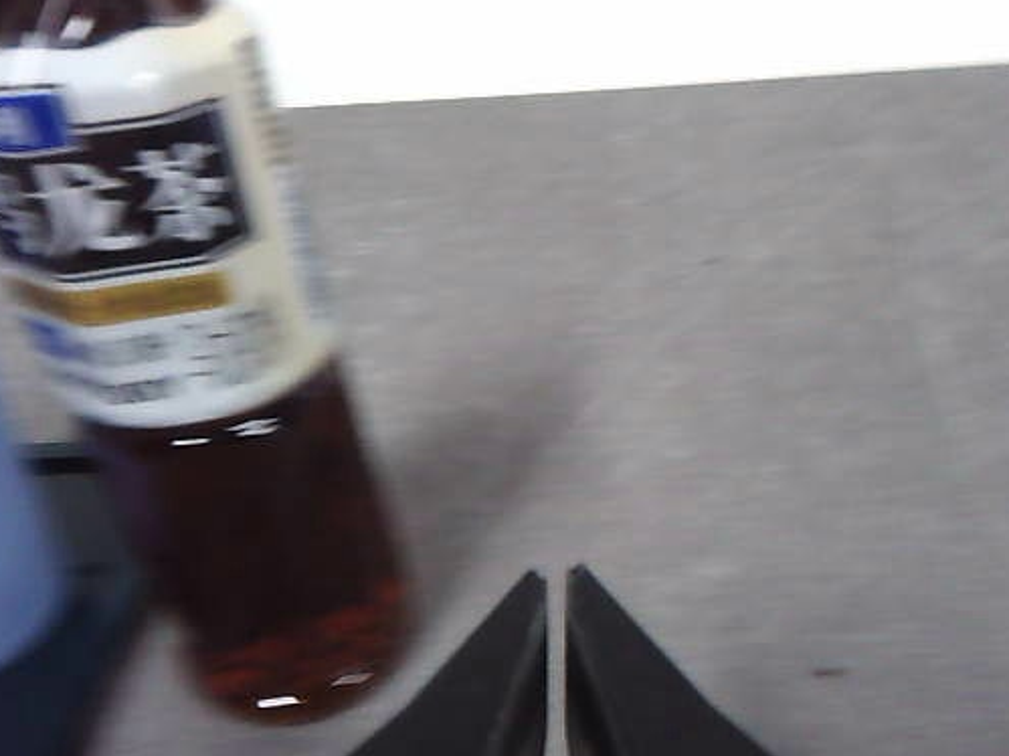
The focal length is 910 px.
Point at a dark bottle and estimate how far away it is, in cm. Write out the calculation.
Location: (172, 306)
Edge pixels: (35, 347), (306, 252)
Size in pixels = √((306 - 35)² + (347 - 252)²) = 287 px
Physical size ≈ 5.6 cm
Distance = focal length · physical size / size in pixels = 910 · 5.6 / 287 = 17.8 cm
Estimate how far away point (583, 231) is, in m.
0.48
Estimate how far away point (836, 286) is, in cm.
42.1
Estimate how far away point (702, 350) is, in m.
0.38
